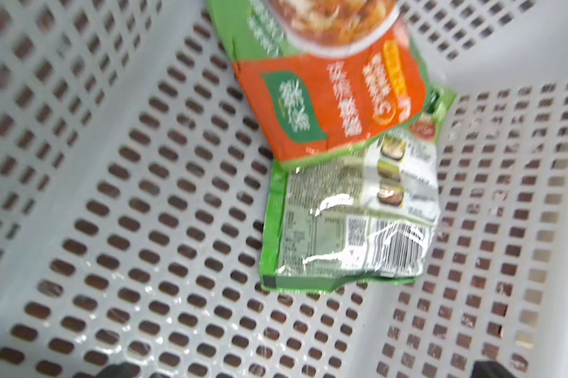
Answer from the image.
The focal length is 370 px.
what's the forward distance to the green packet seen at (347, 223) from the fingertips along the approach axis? 0.121 m.
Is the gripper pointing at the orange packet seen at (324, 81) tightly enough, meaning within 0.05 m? Yes.
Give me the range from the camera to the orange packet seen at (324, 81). 0.223 m.
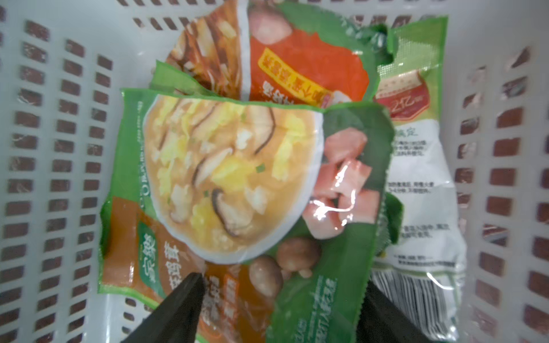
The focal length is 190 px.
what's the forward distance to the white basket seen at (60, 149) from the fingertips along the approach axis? 0.039 m.
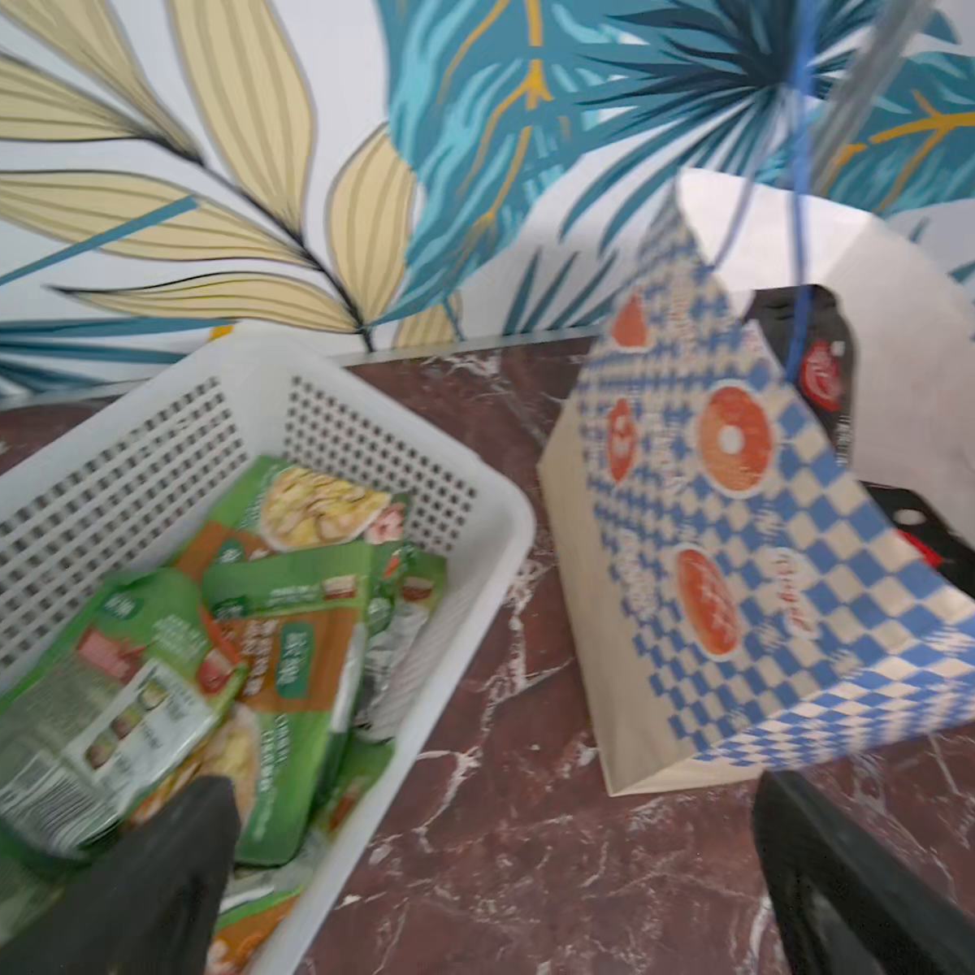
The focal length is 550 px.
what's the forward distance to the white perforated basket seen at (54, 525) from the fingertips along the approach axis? 0.219 m.
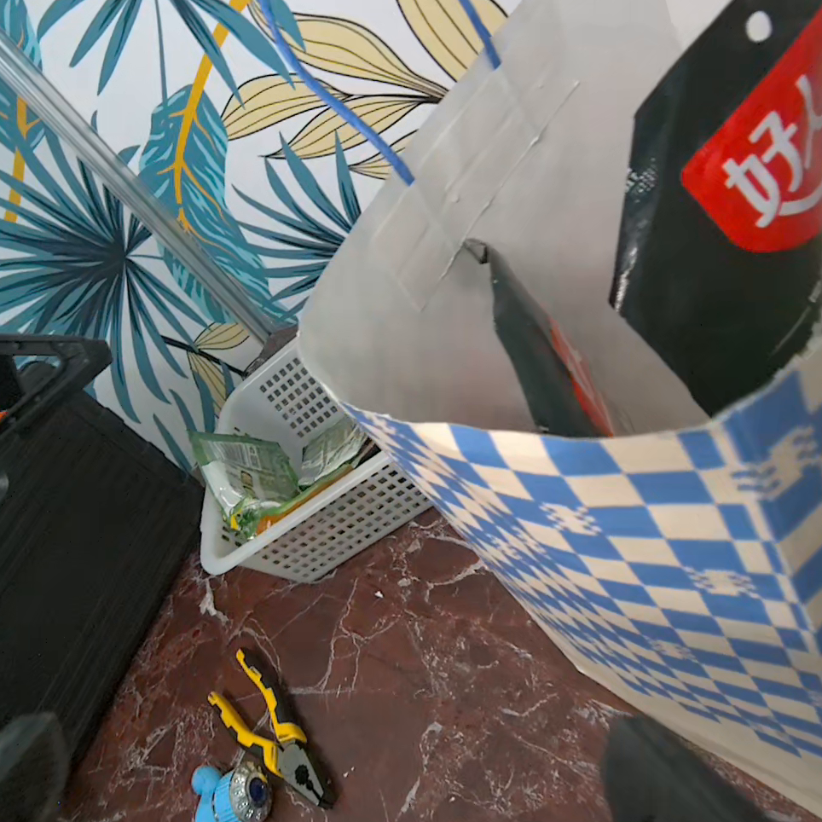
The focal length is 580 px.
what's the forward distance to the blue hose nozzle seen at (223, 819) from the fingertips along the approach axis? 0.196 m.
